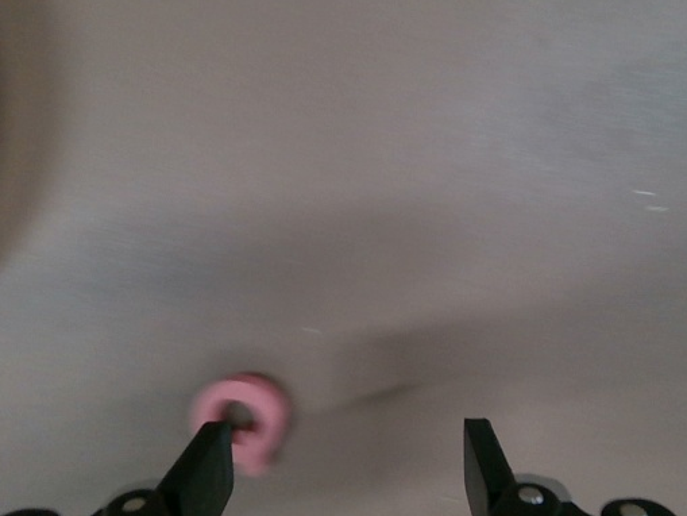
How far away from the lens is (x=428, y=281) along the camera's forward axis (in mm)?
195

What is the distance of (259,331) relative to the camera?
205 mm

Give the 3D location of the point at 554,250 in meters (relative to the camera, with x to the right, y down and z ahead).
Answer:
(0.078, -0.003, 0.188)

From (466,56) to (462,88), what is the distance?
0.038 ft

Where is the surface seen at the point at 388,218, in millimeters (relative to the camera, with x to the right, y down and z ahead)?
(17, -15, 193)

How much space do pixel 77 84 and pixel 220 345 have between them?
0.112 meters

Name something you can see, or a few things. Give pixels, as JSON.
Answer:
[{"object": "pink ring-shaped letter", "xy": [246, 420]}]

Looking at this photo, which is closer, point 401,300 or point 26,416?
point 401,300

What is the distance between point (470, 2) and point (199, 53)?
0.100 meters

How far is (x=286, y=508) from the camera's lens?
21.2cm

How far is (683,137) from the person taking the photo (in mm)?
177

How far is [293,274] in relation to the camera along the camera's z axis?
0.200m

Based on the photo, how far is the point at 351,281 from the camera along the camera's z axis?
19.8cm

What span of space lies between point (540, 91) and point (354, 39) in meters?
0.070

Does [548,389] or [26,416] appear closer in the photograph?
[548,389]

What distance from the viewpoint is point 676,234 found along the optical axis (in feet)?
0.596

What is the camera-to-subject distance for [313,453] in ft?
0.684
